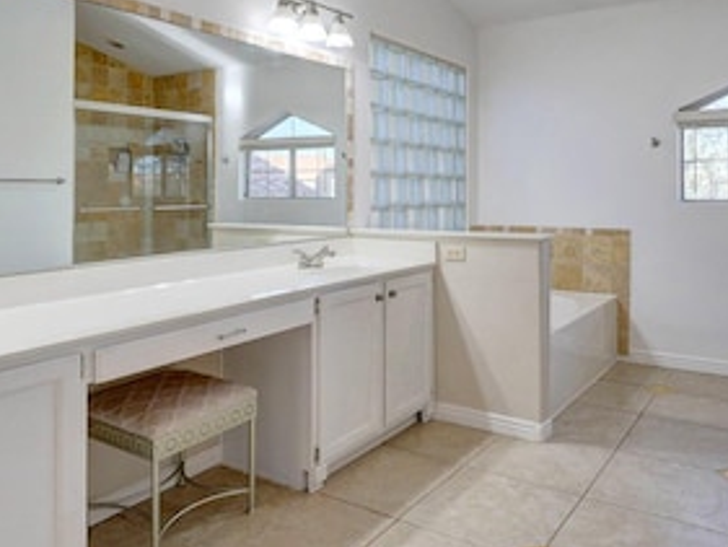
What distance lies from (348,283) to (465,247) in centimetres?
69

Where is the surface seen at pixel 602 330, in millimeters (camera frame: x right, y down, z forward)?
(1438, 310, 3775)

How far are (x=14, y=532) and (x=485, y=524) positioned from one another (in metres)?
1.38

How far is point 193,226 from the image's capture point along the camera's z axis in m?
2.65

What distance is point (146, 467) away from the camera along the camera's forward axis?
99.5 inches

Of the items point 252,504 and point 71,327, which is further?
point 252,504

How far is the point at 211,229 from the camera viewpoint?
272cm

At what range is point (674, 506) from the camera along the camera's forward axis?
7.54 ft

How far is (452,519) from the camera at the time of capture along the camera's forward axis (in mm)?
2269

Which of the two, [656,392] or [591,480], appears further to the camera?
[656,392]

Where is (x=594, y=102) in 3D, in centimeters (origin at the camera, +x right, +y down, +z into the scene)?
(150, -112, 390)

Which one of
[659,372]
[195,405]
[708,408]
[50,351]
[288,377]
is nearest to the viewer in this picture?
[50,351]

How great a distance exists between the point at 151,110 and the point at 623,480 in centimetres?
229

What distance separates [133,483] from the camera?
2.47 m

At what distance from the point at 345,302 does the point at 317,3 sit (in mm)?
1463

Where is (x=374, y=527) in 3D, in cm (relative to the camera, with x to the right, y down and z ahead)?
(5, 81, 224)

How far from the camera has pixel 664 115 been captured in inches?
144

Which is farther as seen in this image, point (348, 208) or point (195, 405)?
point (348, 208)

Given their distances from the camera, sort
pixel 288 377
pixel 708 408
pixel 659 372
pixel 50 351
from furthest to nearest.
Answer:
1. pixel 659 372
2. pixel 708 408
3. pixel 288 377
4. pixel 50 351

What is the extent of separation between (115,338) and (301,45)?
5.93 ft

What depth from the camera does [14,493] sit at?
61.3 inches

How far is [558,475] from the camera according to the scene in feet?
8.40

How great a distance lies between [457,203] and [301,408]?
7.28 ft
